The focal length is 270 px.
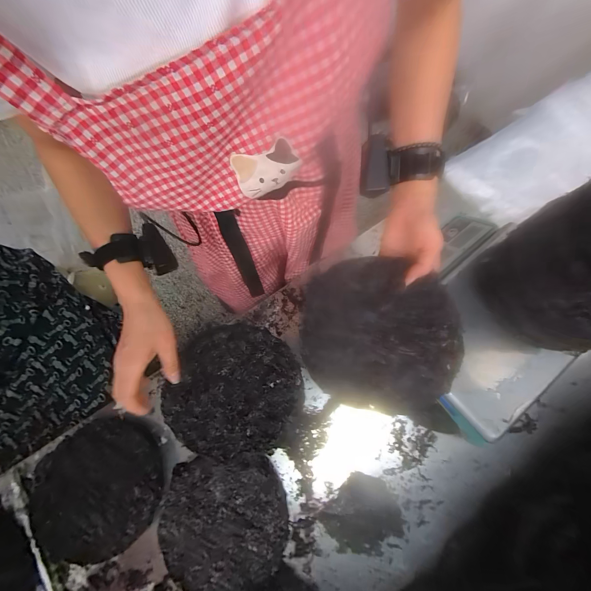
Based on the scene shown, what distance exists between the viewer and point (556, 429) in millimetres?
489

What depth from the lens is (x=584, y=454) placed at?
44.2 cm

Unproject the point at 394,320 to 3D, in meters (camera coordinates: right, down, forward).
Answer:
(0.125, 0.031, 0.344)

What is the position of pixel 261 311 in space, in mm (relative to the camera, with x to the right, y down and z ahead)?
(-73, 35, 586)

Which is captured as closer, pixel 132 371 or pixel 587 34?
pixel 132 371

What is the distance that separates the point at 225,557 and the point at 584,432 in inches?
24.65

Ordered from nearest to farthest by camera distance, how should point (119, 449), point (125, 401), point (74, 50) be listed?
point (74, 50) < point (125, 401) < point (119, 449)

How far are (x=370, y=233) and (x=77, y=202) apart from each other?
522 millimetres

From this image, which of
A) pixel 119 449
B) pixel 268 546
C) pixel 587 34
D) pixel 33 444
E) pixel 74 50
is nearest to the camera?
pixel 74 50

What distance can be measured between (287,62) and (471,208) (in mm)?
621

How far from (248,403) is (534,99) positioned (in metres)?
1.426

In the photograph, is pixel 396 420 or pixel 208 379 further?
pixel 396 420

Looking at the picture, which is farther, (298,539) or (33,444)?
(33,444)

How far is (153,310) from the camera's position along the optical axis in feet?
1.106

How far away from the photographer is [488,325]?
0.462m

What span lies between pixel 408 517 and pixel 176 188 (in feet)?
2.040

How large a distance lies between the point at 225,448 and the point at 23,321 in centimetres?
51.2

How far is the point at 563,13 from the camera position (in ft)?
3.086

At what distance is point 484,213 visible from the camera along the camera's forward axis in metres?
0.631

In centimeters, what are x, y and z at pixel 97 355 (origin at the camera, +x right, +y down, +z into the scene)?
(-46.8, 14.1, 64.6)

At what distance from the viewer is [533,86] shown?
100.9 centimetres

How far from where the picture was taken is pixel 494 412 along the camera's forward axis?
42.9cm

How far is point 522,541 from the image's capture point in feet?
1.394
